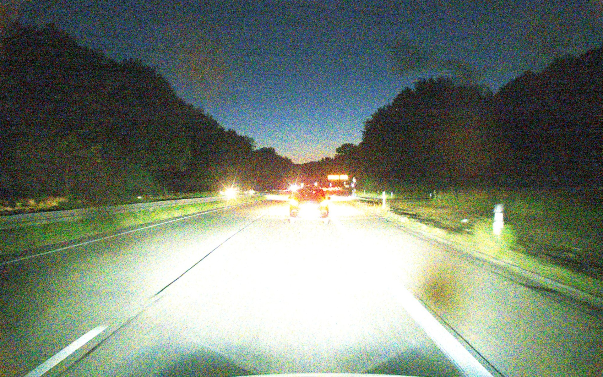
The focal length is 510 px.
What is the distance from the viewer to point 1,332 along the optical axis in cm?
544

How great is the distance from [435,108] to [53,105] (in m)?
49.5

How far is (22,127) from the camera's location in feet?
135

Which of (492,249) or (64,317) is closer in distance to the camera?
(64,317)

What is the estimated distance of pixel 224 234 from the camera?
16923 mm

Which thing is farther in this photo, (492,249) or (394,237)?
(394,237)

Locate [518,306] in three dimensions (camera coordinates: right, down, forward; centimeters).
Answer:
(288, 156, 686)

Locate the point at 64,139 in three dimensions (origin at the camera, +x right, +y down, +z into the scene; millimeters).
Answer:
(-24913, -4459, 52162)

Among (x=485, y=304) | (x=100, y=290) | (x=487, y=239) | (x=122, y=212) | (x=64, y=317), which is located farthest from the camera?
(x=122, y=212)

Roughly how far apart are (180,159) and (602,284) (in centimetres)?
7456

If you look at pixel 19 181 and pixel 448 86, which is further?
pixel 448 86

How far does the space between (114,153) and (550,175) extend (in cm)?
4694

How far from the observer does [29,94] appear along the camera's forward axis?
5165cm

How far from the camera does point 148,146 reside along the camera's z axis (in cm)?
7364

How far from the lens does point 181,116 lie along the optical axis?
251ft

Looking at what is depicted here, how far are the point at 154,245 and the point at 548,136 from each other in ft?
189

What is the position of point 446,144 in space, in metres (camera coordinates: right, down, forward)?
(18.94, -5.26, 68.59)

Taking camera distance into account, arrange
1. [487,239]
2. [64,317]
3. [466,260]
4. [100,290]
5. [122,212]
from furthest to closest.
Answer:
[122,212], [487,239], [466,260], [100,290], [64,317]

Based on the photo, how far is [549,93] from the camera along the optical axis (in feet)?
262

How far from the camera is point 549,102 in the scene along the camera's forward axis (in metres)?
79.0

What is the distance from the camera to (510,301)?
7.19 metres

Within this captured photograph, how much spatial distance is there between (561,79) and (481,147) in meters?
24.9

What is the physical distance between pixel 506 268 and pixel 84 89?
49915 mm
